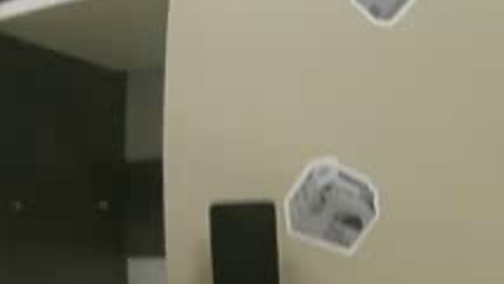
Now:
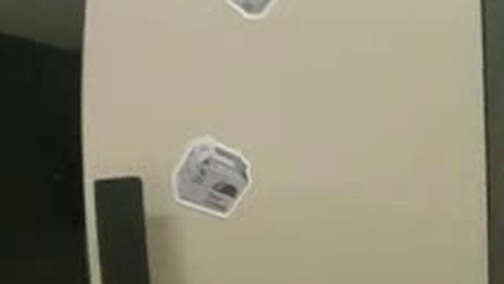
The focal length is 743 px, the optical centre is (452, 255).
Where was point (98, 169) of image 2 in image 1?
[200, 194]
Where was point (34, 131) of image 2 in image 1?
[79, 157]
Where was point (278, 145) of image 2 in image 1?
[410, 166]
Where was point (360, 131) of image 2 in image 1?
[483, 155]
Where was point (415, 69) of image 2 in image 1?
out of view
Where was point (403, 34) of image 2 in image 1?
out of view
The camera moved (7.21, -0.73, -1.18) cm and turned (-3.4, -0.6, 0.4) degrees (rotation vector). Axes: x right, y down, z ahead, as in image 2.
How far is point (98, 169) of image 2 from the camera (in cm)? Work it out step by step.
Match in image 1: (200, 194)
Lens distortion: too large to triangulate
Estimated depth ≈ 38.3 cm
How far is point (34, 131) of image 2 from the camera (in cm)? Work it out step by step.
Match in image 1: (79, 157)
Lens distortion: too large to triangulate
Estimated depth ≈ 67.5 cm
